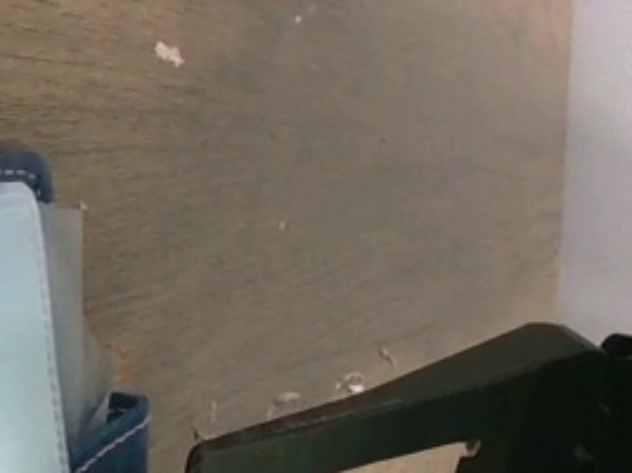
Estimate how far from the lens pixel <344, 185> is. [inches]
about 10.4 in
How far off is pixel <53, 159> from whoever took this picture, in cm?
about 14.6 cm
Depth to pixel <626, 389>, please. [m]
about 0.169 m
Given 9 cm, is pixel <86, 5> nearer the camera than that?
no
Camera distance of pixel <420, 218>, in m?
about 0.332 m
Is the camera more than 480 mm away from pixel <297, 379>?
no
